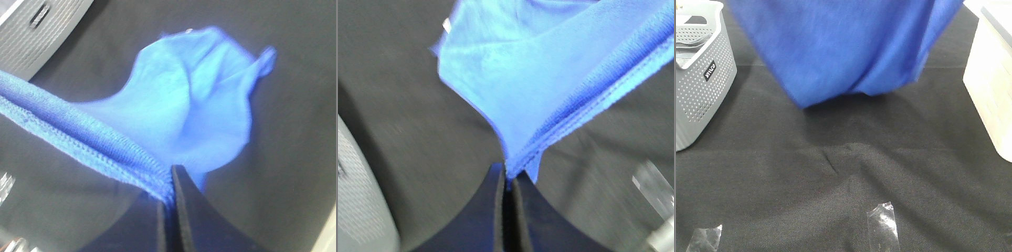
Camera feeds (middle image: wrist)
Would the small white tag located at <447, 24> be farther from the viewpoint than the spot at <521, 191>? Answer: Yes
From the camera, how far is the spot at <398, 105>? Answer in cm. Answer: 47.4
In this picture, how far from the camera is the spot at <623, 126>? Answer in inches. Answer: 17.8
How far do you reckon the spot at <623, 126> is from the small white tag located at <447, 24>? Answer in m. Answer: 0.376
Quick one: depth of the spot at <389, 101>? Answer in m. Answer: 0.476
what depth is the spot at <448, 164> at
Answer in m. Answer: 0.448
